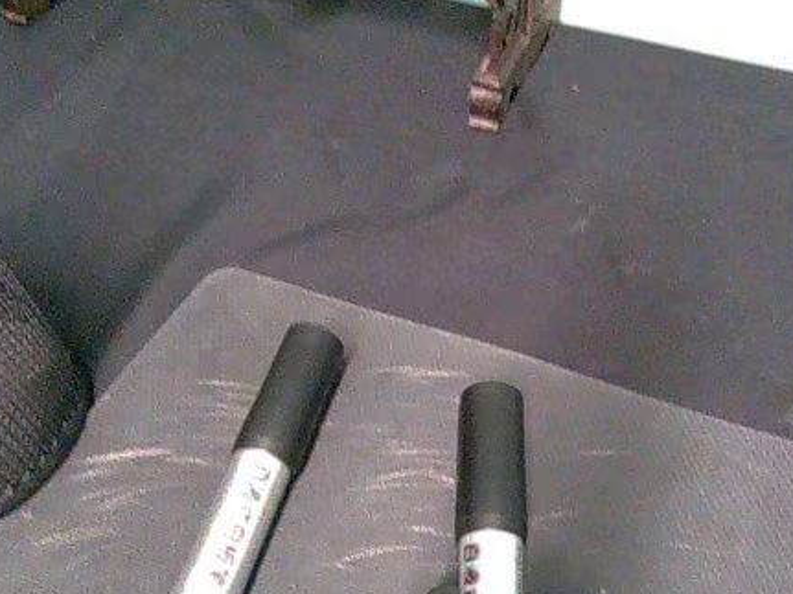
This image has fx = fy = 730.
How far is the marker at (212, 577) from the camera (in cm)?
18.8
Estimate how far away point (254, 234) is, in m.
0.28
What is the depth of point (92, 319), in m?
0.25
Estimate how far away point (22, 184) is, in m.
0.29
